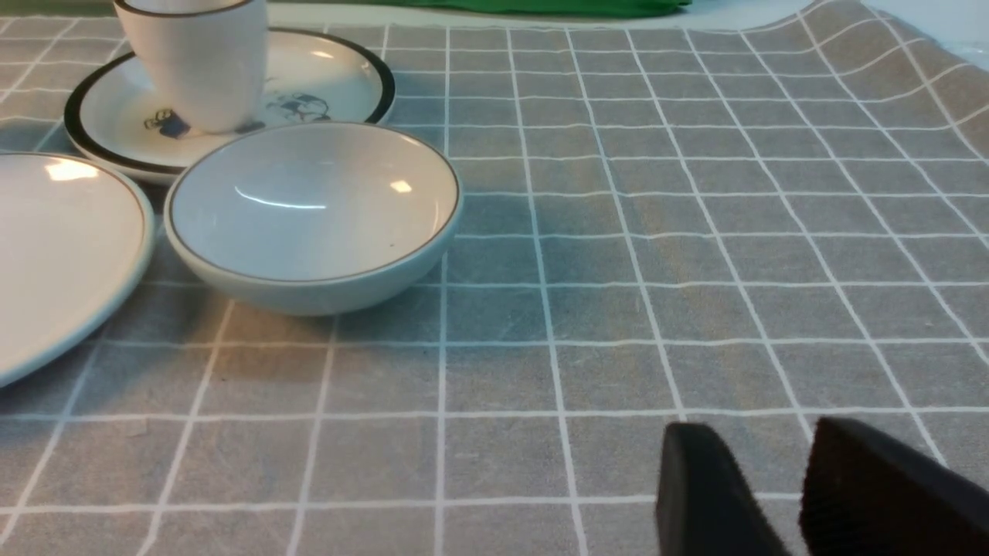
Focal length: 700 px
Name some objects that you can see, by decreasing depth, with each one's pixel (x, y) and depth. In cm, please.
- white plate with black rim: [116, 116]; 42.9 cm
- white cup: [208, 59]; 38.4 cm
- white bowl: [320, 218]; 36.1 cm
- white plate: [76, 235]; 34.6 cm

